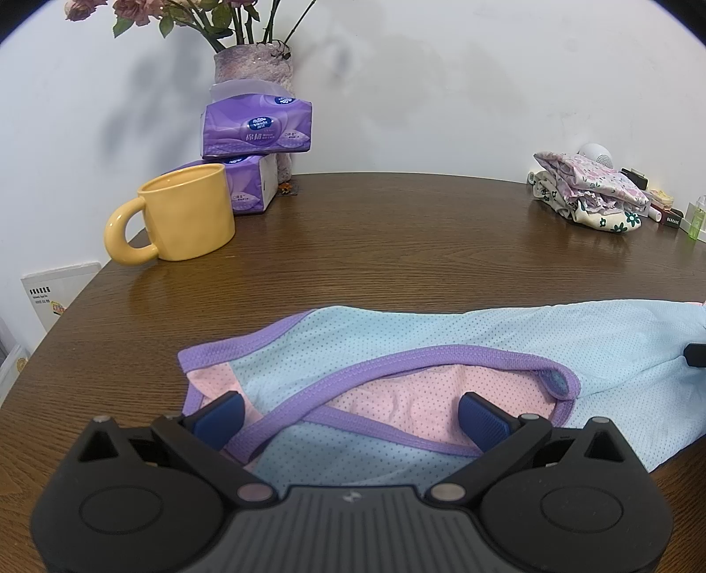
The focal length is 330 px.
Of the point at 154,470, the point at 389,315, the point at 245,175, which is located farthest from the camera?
the point at 245,175

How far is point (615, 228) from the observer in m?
0.375

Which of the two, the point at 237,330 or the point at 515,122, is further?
the point at 515,122

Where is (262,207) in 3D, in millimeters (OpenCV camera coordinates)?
(-109, -134, 372)

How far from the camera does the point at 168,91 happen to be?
44.4cm

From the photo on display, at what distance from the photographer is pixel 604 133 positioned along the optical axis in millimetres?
497

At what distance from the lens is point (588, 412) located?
0.138m

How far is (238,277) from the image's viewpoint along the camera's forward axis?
10.31 inches

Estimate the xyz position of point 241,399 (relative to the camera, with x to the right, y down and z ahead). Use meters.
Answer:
(-0.047, 0.035, 0.131)

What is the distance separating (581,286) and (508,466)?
0.271 meters

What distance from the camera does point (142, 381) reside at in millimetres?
169

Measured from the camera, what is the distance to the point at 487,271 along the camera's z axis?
0.271 metres

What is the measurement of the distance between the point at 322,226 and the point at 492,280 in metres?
0.186

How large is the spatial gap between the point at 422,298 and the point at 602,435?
173 millimetres

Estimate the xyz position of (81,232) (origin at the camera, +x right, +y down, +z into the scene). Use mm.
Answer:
(-680, -214, 590)

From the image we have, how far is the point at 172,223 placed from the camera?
0.874 feet

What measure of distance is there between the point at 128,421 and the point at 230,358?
7.5 centimetres

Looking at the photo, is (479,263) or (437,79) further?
(437,79)

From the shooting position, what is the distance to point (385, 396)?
0.157 meters

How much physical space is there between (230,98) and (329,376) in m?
0.358

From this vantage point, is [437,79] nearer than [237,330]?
No

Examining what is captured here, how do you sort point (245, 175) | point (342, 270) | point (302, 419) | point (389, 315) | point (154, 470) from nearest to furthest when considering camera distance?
point (154, 470) → point (302, 419) → point (389, 315) → point (342, 270) → point (245, 175)

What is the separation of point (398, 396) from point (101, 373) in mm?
193
